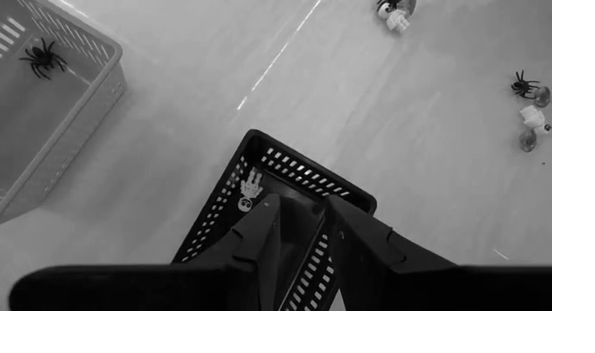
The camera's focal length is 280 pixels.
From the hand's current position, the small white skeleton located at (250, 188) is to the left.
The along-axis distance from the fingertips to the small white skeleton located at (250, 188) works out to twelve centimetres.
